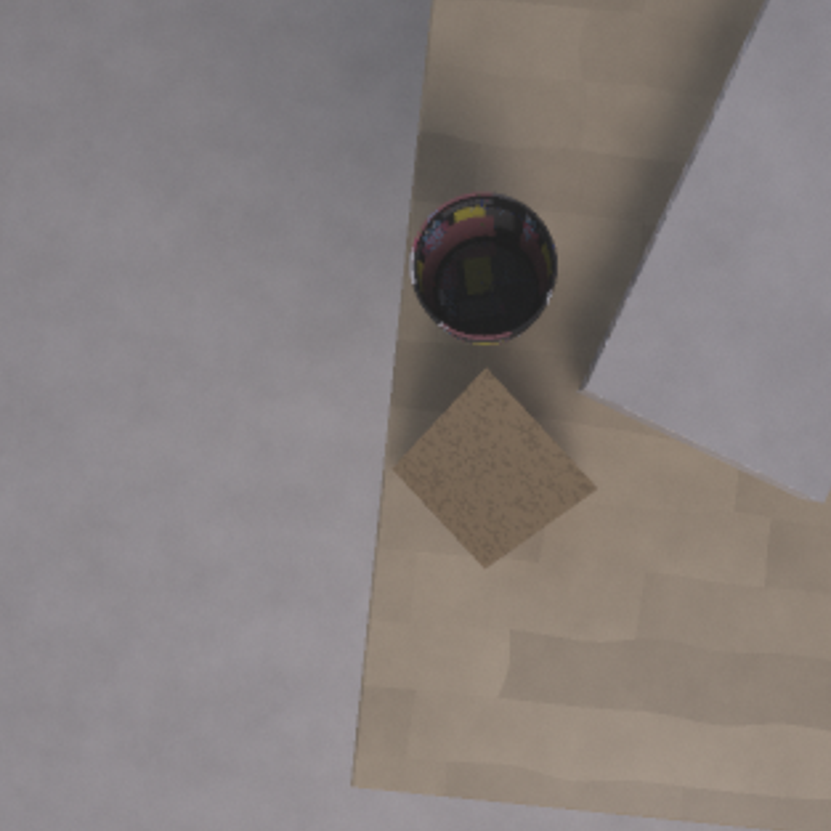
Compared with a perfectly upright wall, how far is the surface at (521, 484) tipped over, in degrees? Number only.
36

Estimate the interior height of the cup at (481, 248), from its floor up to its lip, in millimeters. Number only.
90

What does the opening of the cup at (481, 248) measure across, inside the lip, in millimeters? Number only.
63

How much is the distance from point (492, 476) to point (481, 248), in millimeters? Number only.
127

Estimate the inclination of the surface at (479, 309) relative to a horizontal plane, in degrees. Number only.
0

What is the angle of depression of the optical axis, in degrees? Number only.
85

